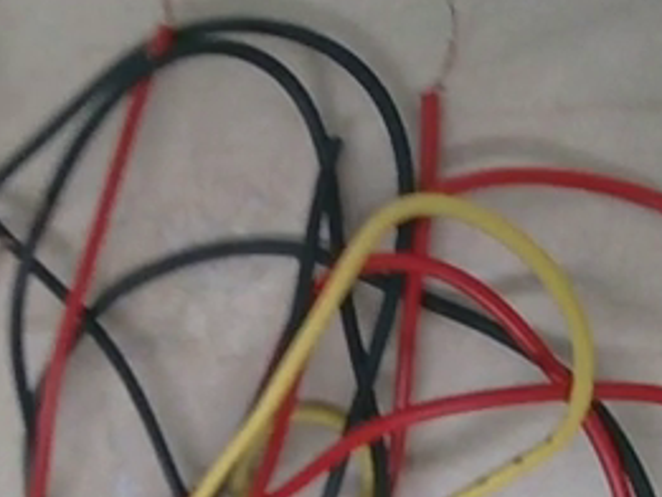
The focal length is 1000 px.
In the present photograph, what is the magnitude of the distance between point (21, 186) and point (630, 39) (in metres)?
0.134

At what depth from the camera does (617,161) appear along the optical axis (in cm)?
18.3

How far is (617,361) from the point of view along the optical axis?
186 mm

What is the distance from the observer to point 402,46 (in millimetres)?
195

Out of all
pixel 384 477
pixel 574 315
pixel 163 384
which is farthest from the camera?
pixel 163 384

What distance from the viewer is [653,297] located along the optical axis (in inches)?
7.21

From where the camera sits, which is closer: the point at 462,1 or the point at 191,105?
the point at 462,1

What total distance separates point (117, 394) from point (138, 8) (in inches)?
3.34

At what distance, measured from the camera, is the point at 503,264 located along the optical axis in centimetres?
19.2

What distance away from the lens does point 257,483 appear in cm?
19.7

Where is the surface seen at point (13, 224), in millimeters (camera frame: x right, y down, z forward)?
(-74, -6, 229)

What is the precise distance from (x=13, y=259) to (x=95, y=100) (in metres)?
0.043

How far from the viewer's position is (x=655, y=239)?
0.182m

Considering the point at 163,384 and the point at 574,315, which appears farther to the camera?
the point at 163,384

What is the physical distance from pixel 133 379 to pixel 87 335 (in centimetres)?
1.7

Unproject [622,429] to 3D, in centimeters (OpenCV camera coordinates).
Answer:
(5.2, 3.2, 17.9)

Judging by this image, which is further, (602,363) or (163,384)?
(163,384)

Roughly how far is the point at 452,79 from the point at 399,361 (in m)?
0.054

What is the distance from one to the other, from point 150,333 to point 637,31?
0.115m

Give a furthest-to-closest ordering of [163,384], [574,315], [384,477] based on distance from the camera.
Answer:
[163,384] → [384,477] → [574,315]

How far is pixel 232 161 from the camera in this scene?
0.209m

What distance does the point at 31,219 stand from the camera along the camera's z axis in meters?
0.227

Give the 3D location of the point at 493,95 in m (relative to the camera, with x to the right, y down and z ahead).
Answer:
(0.030, -0.028, 0.190)
